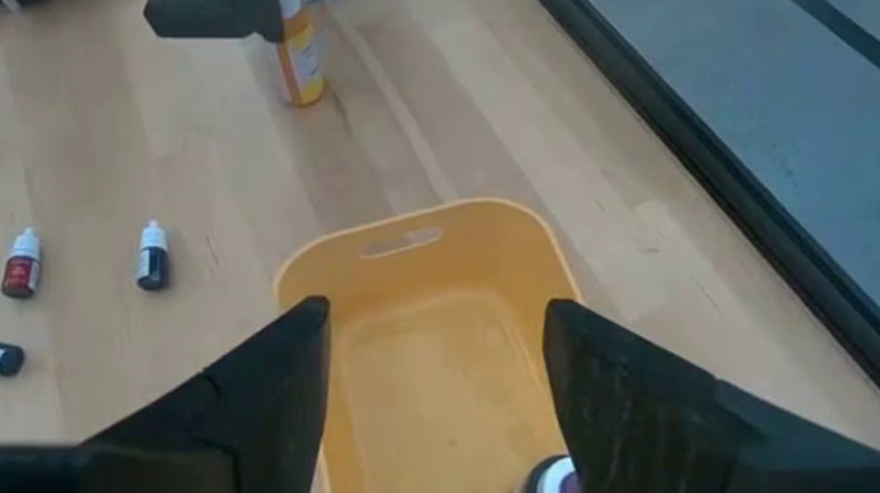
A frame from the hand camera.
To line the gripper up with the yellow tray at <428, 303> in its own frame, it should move 0.7 in right and 4.5 in down.
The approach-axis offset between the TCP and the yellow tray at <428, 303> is 9.3 in.
